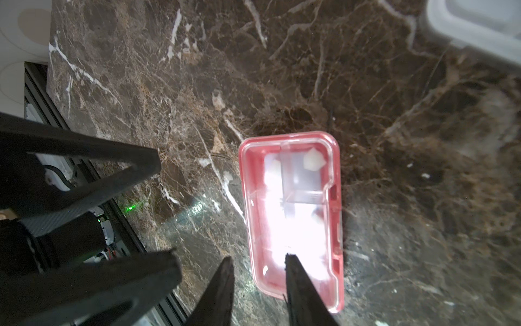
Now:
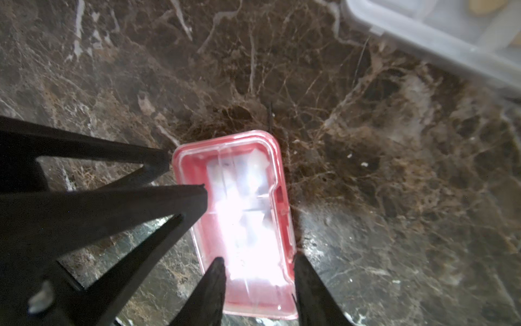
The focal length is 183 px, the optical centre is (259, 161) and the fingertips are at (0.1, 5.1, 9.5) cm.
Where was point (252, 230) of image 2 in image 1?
[300, 221]
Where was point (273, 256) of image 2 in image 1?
[319, 249]
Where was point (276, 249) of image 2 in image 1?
[323, 243]
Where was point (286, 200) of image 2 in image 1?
[339, 199]
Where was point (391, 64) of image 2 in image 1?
[469, 77]
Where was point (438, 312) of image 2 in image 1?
out of view
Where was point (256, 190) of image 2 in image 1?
[309, 186]
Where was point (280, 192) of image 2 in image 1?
[334, 191]
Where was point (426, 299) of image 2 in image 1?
out of view
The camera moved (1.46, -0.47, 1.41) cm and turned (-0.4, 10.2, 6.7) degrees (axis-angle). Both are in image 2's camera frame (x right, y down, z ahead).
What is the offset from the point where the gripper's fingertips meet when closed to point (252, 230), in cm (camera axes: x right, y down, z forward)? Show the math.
In image 1: (300, 221)
Lens distortion: small
Without the rotation = (300, 221) rotated by (0.4, -10.2, -6.7) degrees = (273, 215)
Disparity in x = 273 − 252 = 21 px
Pixels from centre = 273 − 259 = 14 px
Depth = (focal length × move right − pixels from centre × move ahead) ÷ disparity = (183 × 1.46 − 14 × 1.41) ÷ 21 = (267.18 − 19.74) ÷ 21 = 247.44 ÷ 21 = 11.8 cm
Right of the camera ≈ -0.5 cm
Down from the camera ≈ 4.1 cm
From the fingertips = (right, down, depth) − fingertips = (-0.5, 4.1, 11.8) − (0.1, 5.1, 9.5) = (-0.6, -1.0, 2.3) cm
If I closed now, would that point be between the fingertips? no
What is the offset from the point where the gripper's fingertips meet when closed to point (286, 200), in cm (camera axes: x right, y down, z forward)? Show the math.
In image 1: (339, 199)
Lens distortion: small
Without the rotation = (339, 199) rotated by (0.4, -10.2, -6.7) degrees = (306, 188)
Disparity in x = 306 − 286 = 20 px
Pixels from centre = 306 − 259 = 47 px
Depth = (focal length × move right − pixels from centre × move ahead) ÷ disparity = (183 × 1.46 − 47 × 1.41) ÷ 20 = (267.18 − 66.27) ÷ 20 = 200.91 ÷ 20 = 10.0 cm
Right of the camera ≈ 1.5 cm
Down from the camera ≈ 2.0 cm
From the fingertips = (right, down, depth) − fingertips = (1.5, 2.0, 10.0) − (0.1, 5.1, 9.5) = (1.4, -3.1, 0.5) cm
If I closed now, would that point be between the fingertips? no
